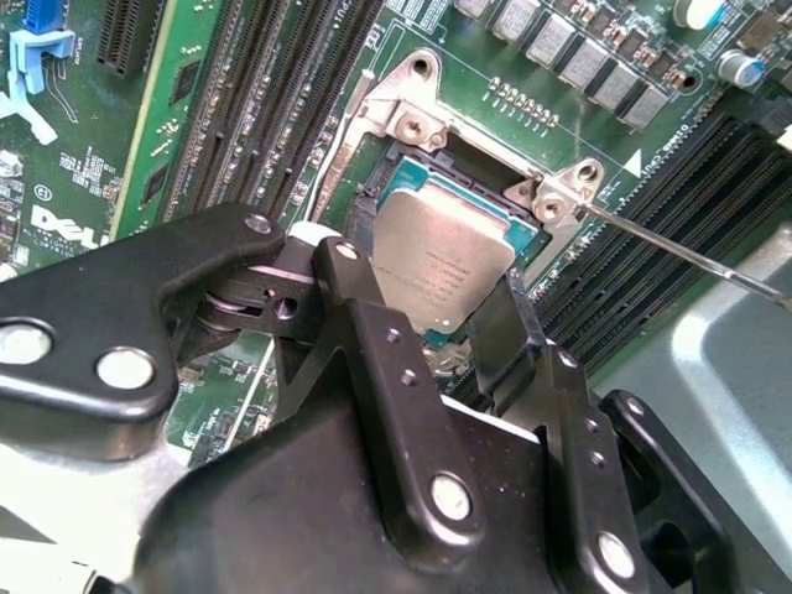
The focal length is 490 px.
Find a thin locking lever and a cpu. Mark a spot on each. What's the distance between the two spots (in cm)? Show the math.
Thin locking lever: at (693, 259), depth ≈ 10.4 cm
Cpu: at (439, 254), depth ≈ 14.5 cm
Difference across the image ≈ 5.1 cm
Depth difference = 14.5 - 10.4 = 4.1 cm
Distance = √(difference across the image² + depth difference²) = √(5.1² + 4.1²) = 6.5 cm
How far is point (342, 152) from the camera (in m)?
0.138
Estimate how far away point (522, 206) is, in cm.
14.4
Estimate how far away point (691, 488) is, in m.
0.096
